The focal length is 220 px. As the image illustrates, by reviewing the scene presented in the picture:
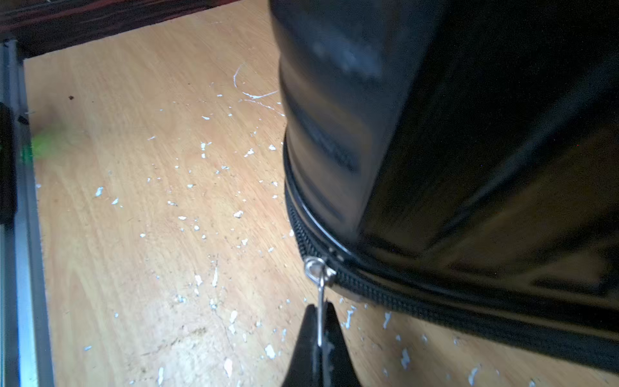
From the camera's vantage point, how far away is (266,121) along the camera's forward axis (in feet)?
0.927

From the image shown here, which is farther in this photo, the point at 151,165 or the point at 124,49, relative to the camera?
the point at 124,49

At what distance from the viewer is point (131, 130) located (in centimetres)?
27.4

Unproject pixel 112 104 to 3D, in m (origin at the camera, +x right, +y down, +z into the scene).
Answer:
(-0.274, -0.113, 0.301)

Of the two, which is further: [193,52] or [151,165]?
[193,52]

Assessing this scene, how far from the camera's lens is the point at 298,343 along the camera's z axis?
7.4 centimetres

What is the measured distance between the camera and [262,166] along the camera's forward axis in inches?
9.59

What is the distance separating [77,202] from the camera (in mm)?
220

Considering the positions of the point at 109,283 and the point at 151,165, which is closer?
the point at 109,283

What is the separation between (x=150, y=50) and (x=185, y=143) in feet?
0.814

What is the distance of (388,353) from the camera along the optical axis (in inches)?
6.03

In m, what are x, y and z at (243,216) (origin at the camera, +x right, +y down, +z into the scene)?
(-0.064, 0.022, 0.211)

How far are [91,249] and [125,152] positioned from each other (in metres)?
0.111

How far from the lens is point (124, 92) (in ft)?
1.037

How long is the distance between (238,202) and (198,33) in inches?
14.85

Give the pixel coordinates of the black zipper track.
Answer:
[402, 302]

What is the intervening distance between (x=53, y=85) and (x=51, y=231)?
25.9 centimetres

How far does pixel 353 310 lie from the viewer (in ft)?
0.550
